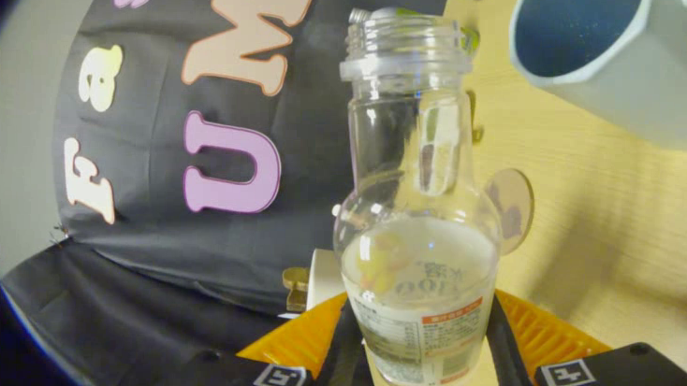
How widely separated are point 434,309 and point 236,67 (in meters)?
0.798

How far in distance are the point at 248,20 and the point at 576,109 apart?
79.4 centimetres

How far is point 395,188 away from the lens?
3.64 inches

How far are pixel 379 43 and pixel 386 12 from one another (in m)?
0.326

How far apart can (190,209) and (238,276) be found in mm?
263

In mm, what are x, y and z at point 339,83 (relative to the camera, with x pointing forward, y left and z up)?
(706, 22, 301)

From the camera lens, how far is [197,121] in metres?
0.747

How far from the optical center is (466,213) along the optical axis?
90 mm

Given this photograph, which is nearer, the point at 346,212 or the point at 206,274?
the point at 346,212

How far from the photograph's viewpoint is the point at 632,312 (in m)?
0.099

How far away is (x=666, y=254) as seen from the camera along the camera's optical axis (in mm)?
87

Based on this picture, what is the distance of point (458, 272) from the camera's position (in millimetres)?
89

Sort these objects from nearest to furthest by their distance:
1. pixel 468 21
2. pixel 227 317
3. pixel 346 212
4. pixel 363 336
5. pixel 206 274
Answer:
pixel 346 212 < pixel 363 336 < pixel 468 21 < pixel 227 317 < pixel 206 274

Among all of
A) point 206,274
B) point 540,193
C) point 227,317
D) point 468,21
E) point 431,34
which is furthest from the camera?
point 206,274

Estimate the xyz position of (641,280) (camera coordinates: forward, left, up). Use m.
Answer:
(0.100, -0.153, -0.061)

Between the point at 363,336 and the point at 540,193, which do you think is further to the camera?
the point at 540,193

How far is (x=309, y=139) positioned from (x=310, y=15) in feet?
1.207

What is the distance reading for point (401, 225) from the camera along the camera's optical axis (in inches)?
3.62

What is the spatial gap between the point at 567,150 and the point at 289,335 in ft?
0.727

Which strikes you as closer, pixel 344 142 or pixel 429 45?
pixel 429 45

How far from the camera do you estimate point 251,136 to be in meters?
0.756

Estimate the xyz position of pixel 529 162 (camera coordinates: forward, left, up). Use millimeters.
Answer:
(220, -153, 29)

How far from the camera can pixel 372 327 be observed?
109mm
